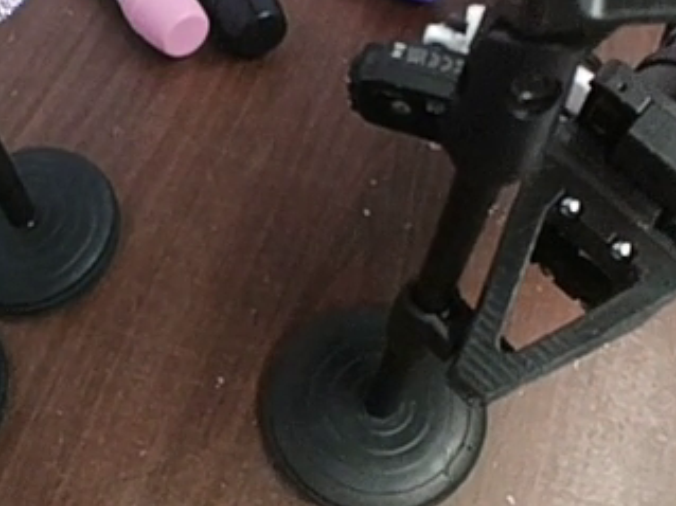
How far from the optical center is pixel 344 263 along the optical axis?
401 mm

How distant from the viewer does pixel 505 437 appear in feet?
1.179

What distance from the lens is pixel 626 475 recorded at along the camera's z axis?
0.353m

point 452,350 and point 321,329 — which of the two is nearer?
point 452,350

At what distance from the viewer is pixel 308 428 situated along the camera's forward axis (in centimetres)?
33.8

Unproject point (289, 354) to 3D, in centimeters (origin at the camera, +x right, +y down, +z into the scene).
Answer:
(-2.5, 5.2, 36.2)

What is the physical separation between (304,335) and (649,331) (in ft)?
0.666

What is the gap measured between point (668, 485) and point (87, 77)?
0.441 m

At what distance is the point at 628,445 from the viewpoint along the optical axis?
36.0 cm

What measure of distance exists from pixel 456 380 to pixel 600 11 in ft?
0.408

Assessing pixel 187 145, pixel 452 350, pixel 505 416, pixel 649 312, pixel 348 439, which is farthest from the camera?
pixel 187 145

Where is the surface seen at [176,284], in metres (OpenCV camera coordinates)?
(-0.089, 0.018, 0.387)

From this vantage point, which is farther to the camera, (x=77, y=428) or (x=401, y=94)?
(x=77, y=428)

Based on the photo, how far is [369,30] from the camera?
48.9cm

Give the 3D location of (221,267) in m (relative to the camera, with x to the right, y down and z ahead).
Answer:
(-0.065, 0.008, 0.394)

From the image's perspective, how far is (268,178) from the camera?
1.391 feet

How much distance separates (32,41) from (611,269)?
427mm

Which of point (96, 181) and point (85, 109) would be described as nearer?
point (96, 181)

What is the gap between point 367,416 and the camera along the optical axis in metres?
0.342

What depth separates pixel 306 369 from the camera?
356 millimetres

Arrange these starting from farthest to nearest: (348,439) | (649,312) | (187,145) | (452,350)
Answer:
(187,145), (348,439), (452,350), (649,312)

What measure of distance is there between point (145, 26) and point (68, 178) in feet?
0.381

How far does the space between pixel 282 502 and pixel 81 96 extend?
0.290 metres
